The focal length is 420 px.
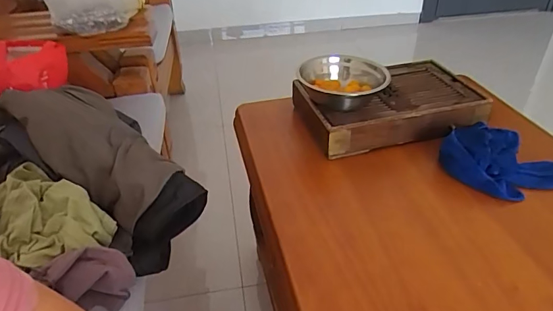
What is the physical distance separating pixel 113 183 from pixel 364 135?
41.5cm

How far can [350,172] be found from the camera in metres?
0.714

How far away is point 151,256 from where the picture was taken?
567 millimetres

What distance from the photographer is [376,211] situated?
2.047 feet

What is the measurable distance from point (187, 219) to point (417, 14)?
189.3cm

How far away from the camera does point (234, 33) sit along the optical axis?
2438 mm

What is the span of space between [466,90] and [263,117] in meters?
0.401

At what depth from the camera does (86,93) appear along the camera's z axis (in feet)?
2.514

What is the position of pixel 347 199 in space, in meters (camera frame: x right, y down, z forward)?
(0.113, 0.070, 0.657)

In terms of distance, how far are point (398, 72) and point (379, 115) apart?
169 mm

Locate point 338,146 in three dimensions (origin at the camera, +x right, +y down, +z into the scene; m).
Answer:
(0.108, -0.016, 0.728)

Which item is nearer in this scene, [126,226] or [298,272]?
[298,272]

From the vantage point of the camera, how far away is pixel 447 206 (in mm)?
615

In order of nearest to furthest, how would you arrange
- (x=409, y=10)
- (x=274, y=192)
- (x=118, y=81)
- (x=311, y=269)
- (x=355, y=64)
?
(x=311, y=269), (x=274, y=192), (x=355, y=64), (x=118, y=81), (x=409, y=10)

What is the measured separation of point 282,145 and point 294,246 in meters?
0.258

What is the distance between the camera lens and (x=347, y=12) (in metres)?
2.289

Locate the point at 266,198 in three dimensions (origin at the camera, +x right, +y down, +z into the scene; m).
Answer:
(-0.016, 0.071, 0.685)

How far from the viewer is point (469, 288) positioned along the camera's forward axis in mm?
509

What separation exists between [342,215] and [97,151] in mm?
384

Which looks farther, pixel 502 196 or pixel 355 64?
pixel 355 64

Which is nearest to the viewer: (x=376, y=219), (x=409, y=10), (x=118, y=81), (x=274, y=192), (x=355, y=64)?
(x=376, y=219)

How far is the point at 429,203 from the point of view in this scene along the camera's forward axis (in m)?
0.623

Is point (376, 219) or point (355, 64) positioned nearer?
point (376, 219)
